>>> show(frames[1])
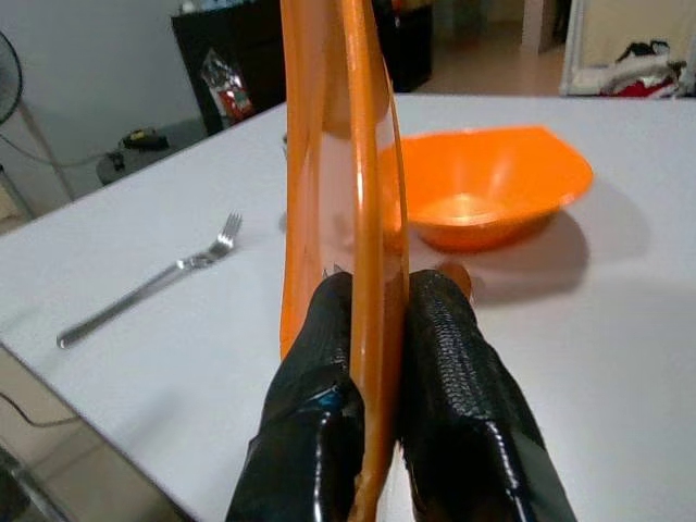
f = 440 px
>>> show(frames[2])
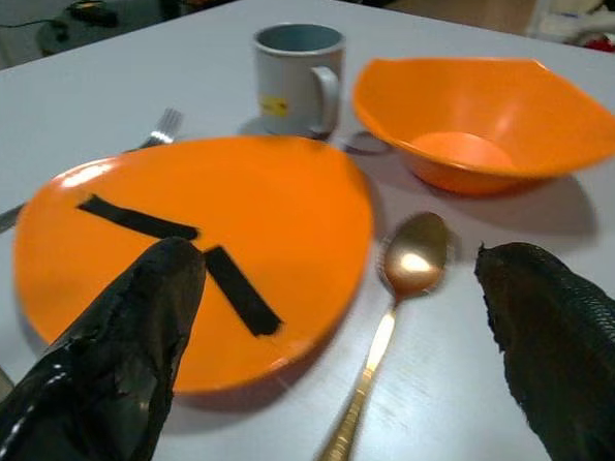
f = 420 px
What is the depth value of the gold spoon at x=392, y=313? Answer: approximately 22.7 cm
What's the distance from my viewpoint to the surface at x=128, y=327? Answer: approximately 6.5 cm
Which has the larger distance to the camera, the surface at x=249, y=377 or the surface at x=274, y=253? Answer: the surface at x=274, y=253
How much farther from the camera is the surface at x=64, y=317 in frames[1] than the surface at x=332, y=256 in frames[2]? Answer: 11.7 cm
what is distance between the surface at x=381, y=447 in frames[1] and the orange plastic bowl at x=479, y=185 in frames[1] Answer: approximately 36.4 cm
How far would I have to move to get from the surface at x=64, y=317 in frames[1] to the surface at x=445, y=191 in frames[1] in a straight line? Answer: approximately 34.6 cm
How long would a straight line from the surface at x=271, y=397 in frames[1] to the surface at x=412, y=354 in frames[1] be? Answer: approximately 2.2 cm
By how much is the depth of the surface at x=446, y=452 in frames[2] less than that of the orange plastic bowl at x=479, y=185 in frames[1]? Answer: 22.0 cm
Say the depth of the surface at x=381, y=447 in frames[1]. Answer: approximately 6.4 cm
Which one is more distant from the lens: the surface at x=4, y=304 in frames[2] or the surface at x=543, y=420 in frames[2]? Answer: the surface at x=4, y=304 in frames[2]
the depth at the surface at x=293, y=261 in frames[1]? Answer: approximately 21.4 cm
